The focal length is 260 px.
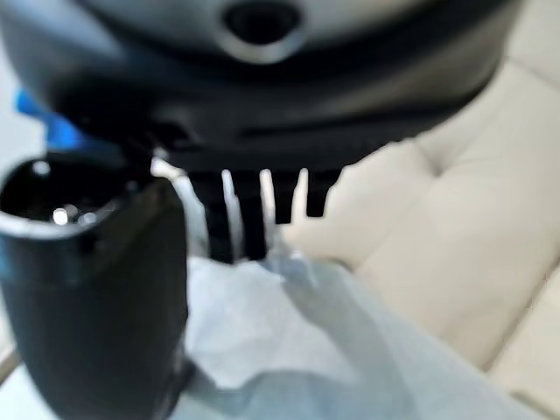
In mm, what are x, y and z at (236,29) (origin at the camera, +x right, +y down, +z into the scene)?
(-7, -30, 42)

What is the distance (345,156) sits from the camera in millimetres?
73

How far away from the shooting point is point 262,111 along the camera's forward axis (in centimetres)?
5.1

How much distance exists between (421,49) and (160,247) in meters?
0.072

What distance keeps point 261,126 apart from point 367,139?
2.6 centimetres

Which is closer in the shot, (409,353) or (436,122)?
(436,122)

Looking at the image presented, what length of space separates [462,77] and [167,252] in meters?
0.081

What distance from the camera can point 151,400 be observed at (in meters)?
0.085

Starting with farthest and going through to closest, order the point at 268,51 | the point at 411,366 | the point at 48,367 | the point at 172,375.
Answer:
the point at 411,366, the point at 172,375, the point at 48,367, the point at 268,51

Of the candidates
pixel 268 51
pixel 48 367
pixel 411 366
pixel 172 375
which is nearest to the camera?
pixel 268 51

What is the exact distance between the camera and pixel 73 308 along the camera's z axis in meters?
0.060

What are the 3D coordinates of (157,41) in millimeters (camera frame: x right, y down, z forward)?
(-20, -29, 42)

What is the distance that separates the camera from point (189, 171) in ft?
0.249

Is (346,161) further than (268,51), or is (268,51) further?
(346,161)

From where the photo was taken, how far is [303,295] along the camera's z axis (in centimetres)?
19.5

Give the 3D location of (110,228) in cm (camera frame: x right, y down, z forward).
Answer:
(-3.7, 0.2, 5.8)

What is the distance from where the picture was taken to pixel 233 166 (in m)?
0.074

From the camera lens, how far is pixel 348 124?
2.24 inches

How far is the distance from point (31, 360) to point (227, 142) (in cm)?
7.1

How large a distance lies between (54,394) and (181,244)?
1.91 inches

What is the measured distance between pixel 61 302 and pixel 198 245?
0.188 ft

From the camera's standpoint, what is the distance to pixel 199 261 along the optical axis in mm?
118

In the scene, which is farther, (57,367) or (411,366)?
(411,366)
